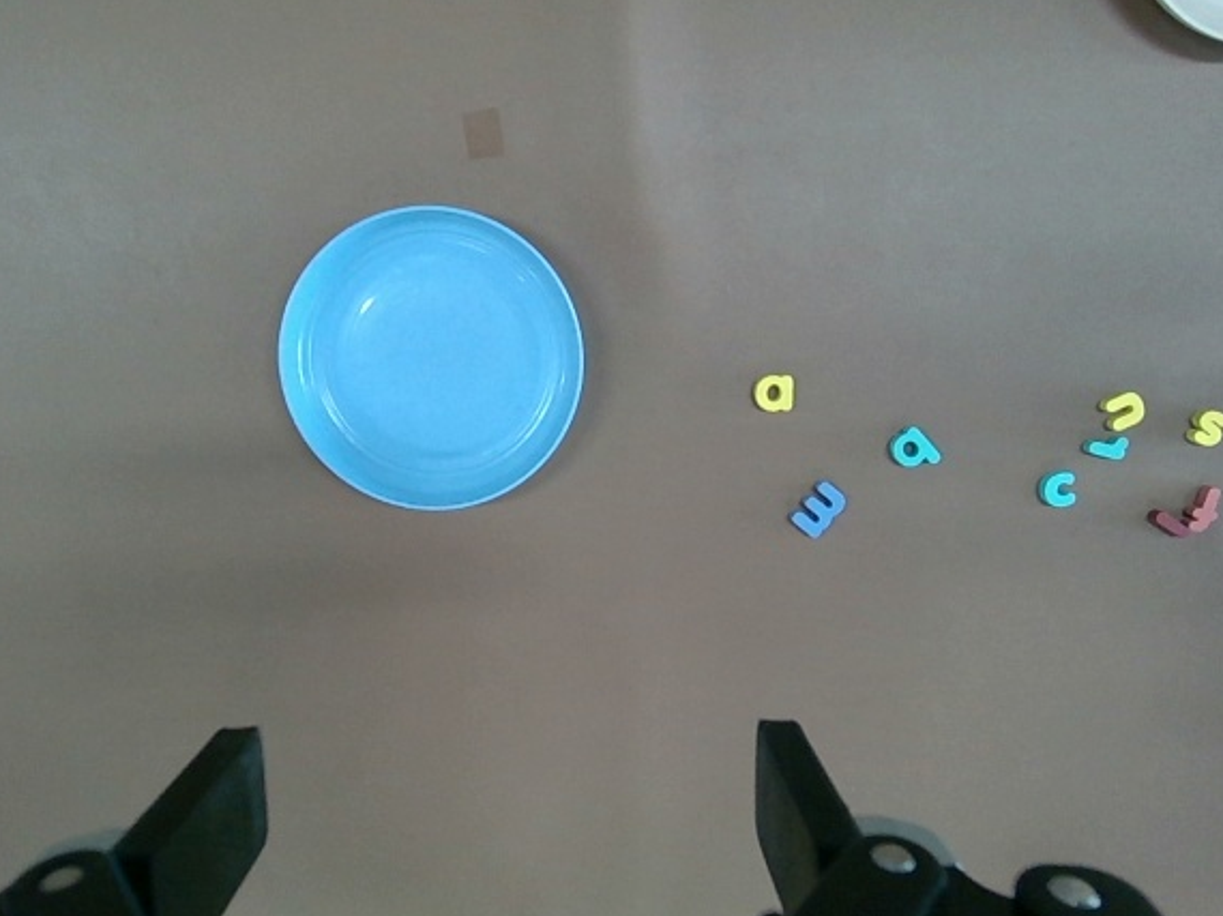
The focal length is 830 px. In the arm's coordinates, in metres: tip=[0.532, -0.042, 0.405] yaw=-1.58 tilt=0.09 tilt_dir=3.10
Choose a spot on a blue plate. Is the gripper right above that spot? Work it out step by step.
Blue plate: at (428, 335)
Where the gripper would land: (552, 412)
Error right in the image: about -0.082 m
Error up in the image: about 0.052 m
Image right, in the arm's axes = (cos(yaw), sin(yaw)) = (cos(-1.58), sin(-1.58)) = (-0.009, -1.000)
Image up, in the arm's axes = (-sin(yaw), cos(yaw)) = (1.000, -0.009)
Move = error right * image right + error up * image up = -0.082 * (-0.009, -1.000) + 0.052 * (1.000, -0.009) = (0.053, 0.082) m
Goal = tip + move = (0.532, -0.042) + (0.053, 0.082) = (0.585, 0.040) m
Length of the move = sqrt(0.053^2 + 0.082^2) = 0.098 m
Lined up (within 0.02 m)? 0.098 >= 0.02, so no
